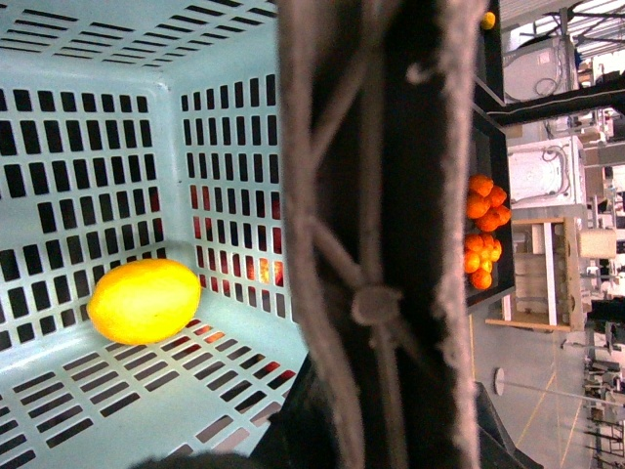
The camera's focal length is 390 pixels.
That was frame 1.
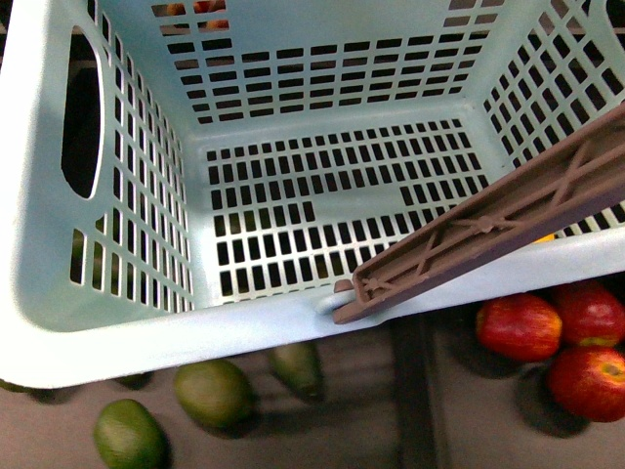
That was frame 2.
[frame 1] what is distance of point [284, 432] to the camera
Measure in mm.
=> 57mm
